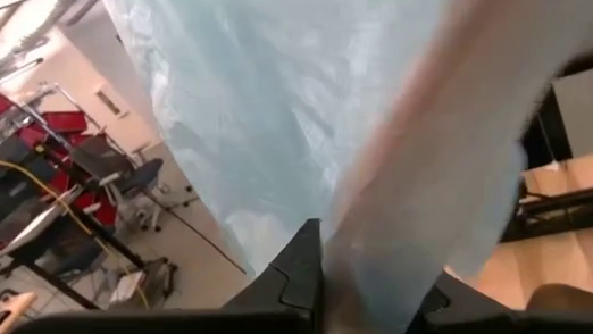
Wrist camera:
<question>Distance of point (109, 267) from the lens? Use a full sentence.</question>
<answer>Along the camera's viewing axis, point (109, 267) is 3.24 m out.</answer>
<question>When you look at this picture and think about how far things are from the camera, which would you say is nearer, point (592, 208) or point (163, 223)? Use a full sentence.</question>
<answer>Weighing point (592, 208) against point (163, 223) for camera distance, the nearer is point (592, 208).</answer>
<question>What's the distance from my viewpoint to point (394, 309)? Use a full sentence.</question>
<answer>From the look of it, point (394, 309) is 0.07 m from the camera.</answer>
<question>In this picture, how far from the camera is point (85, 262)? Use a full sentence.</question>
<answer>The range from the camera to point (85, 262) is 2.94 m.</answer>
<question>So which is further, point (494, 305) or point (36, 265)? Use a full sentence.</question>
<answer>Between point (494, 305) and point (36, 265), the more distant from the lens is point (36, 265).</answer>
